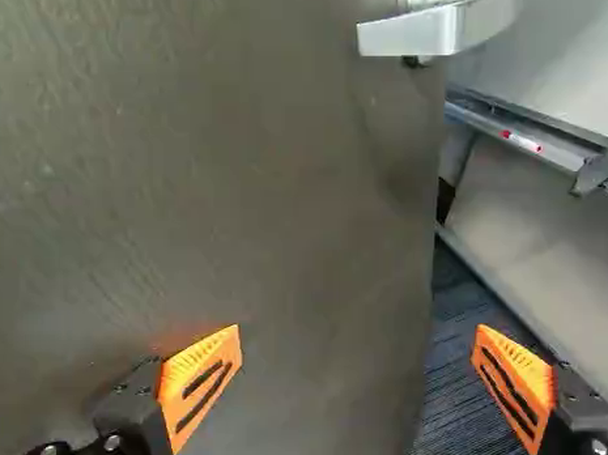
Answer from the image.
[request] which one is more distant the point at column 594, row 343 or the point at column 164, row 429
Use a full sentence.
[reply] Measured from the camera, the farther of the point at column 594, row 343 and the point at column 164, row 429 is the point at column 594, row 343.
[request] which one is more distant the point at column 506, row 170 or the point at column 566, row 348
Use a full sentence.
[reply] Measured from the camera, the farther of the point at column 506, row 170 and the point at column 566, row 348 is the point at column 506, row 170.
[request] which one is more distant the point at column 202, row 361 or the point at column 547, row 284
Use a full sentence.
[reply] Measured from the camera, the farther of the point at column 202, row 361 and the point at column 547, row 284 is the point at column 547, row 284.
